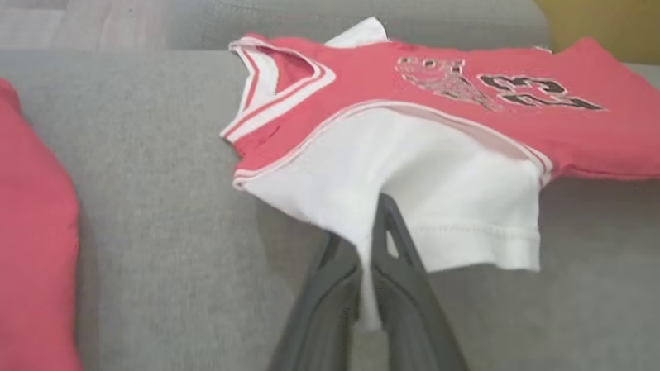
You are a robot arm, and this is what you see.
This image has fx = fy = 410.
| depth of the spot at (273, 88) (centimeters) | 27.9 |
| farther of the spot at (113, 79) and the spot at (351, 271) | spot at (113, 79) |
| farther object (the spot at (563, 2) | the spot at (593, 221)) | spot at (563, 2) |
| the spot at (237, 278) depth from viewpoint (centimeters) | 18.8 |
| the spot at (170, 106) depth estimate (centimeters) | 26.6 |
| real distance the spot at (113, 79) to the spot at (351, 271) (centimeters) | 26.6 |
